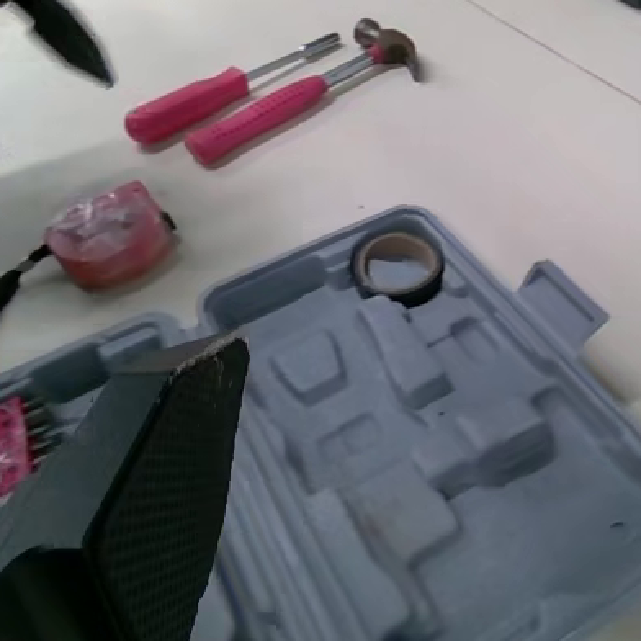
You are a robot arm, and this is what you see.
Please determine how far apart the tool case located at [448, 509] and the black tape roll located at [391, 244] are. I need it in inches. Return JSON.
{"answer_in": 5.3}
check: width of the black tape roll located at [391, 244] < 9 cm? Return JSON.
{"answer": true}
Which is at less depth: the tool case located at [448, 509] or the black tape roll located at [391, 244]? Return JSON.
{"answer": "tool case"}
